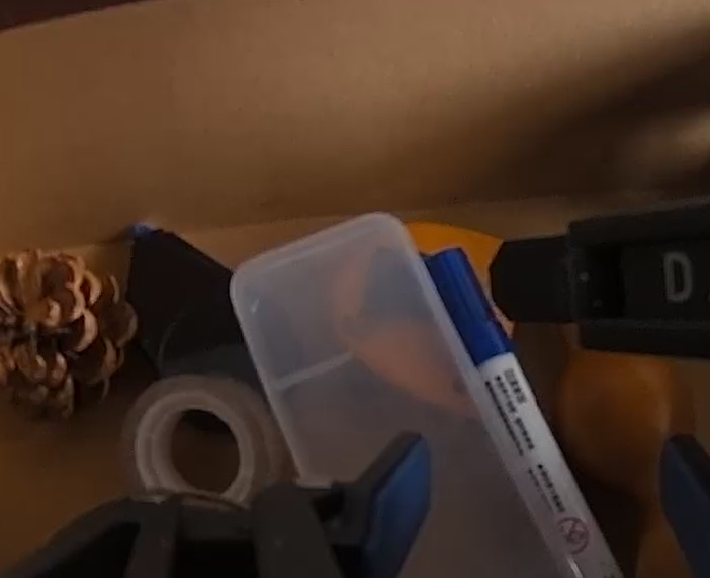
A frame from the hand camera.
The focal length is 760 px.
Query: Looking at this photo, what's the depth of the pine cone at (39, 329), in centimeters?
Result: 20.9
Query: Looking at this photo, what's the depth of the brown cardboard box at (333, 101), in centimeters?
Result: 22.5
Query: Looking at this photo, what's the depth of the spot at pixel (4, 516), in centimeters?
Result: 21.3
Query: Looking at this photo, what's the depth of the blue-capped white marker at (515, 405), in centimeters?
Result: 19.0
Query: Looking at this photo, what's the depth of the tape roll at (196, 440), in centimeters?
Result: 21.0
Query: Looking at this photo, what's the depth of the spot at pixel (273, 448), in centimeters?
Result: 19.7
